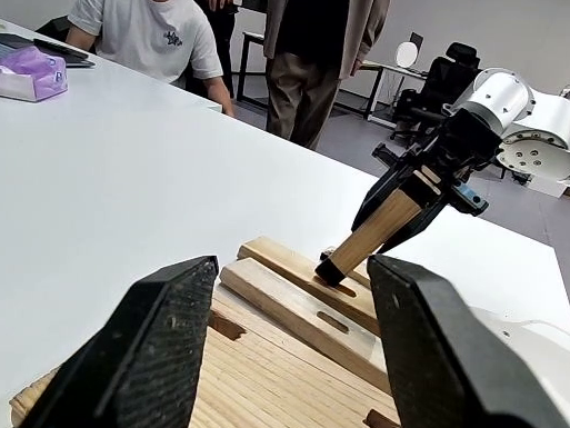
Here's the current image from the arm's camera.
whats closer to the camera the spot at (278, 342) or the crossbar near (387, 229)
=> The spot at (278, 342), by the look of it.
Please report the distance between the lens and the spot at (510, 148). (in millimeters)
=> Its depth is about 323 mm.
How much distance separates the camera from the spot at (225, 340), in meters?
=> The spot at (225, 340) sits about 0.223 m away.
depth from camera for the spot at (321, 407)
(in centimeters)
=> Close to 19.7 cm.
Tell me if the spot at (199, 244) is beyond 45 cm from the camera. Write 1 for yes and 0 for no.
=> 0
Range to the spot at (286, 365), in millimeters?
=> Depth: 219 mm.
